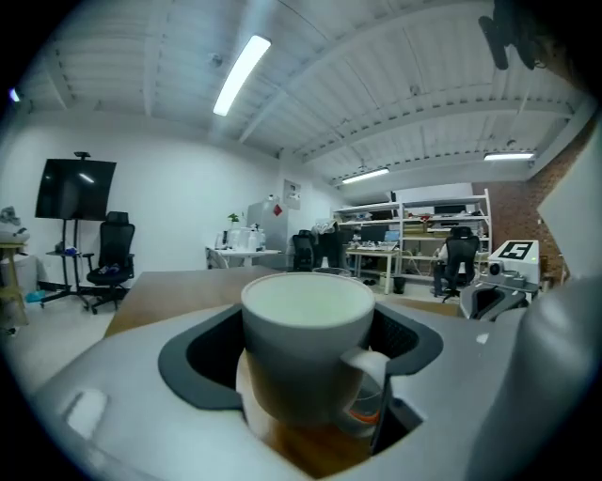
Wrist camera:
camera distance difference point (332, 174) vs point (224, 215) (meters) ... 1.83
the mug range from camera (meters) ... 0.07
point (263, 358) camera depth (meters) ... 0.08
